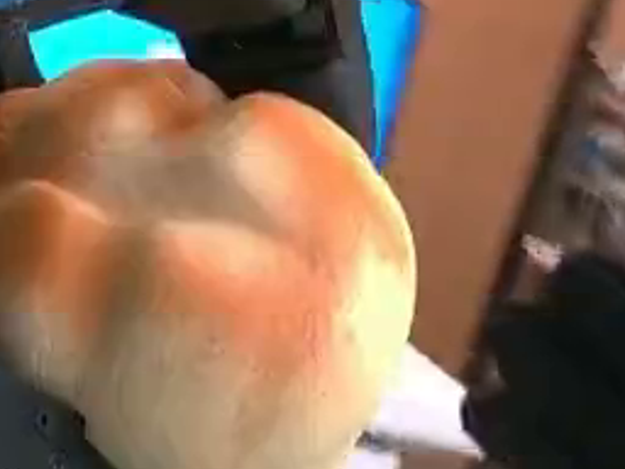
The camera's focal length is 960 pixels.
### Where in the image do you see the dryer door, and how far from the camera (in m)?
Not found

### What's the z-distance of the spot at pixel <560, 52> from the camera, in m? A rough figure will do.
3.7 m

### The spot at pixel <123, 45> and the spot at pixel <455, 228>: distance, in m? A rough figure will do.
2.8 m

